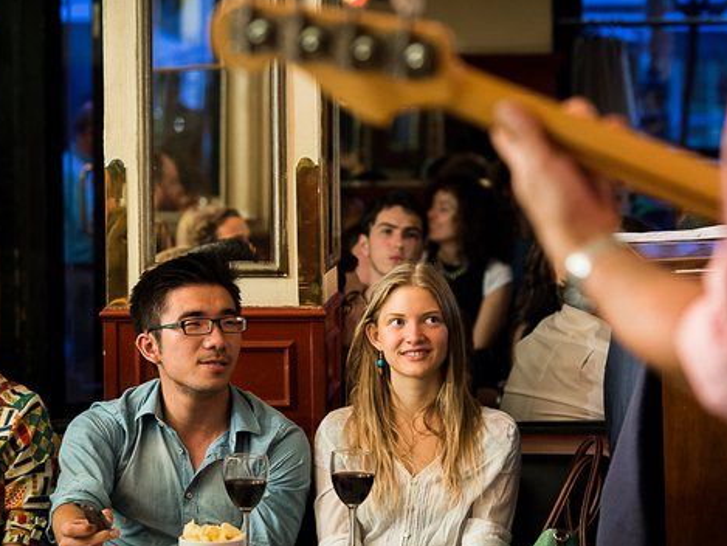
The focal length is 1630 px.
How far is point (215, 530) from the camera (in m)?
2.98
